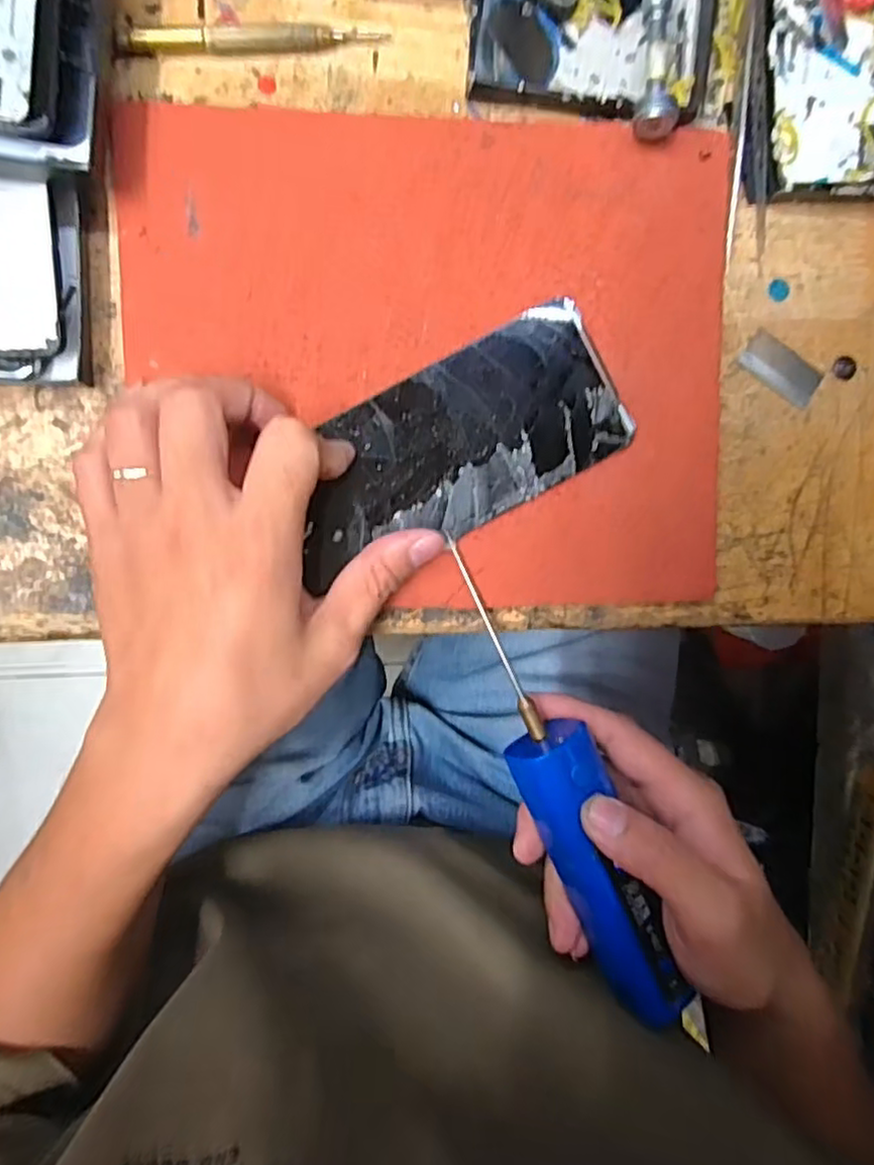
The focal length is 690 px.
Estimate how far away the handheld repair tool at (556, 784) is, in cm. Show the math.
Opposite edges: (450, 536), (672, 1028)
True size parallel to the image plane ≈ 23.3 cm
Size in the image = √((672 - 450)² + (1028 - 536)²) = 540 px
Distance = focal length · true size / size in the image = 690 · 23.3 / 540 = 29.8 cm
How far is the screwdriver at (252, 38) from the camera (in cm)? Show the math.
Opposite edges: (116, 43), (390, 36)
True size parallel to the image plane ≈ 10.9 cm
Size in the image = √((390 - 116)² + (43 - 36)²) = 274 px
Distance = focal length · true size / size in the image = 690 · 10.9 / 274 = 27.4 cm
